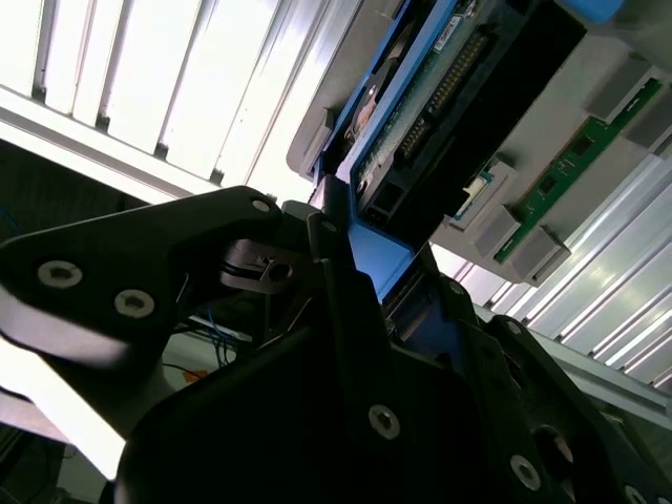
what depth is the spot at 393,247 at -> Approx. 12.6 cm.
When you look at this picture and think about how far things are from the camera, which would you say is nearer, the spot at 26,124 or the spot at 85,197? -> The spot at 26,124.
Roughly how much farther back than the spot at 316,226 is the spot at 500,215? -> Approx. 17.7 cm.
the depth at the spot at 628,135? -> Approx. 26.0 cm.
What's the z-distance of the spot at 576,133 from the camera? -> Approx. 26.2 cm.
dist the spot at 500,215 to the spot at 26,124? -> Approx. 32.5 cm.
